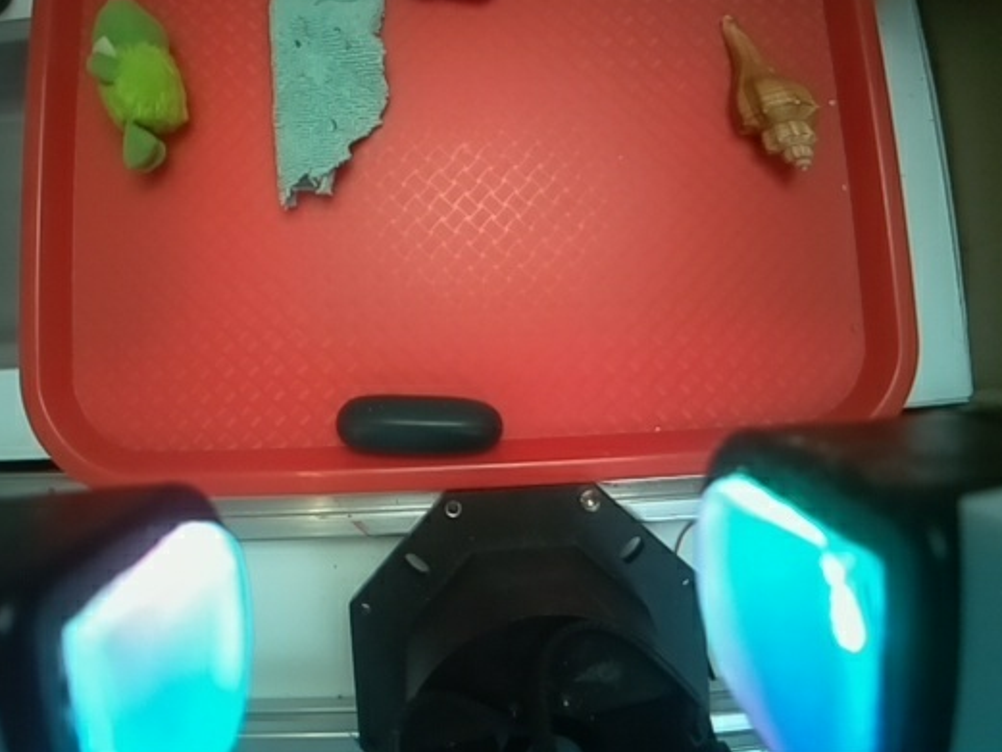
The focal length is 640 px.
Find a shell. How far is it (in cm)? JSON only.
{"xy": [774, 97], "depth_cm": 28.0}
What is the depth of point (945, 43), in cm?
30.0
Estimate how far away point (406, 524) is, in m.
0.288
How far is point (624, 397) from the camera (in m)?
0.294
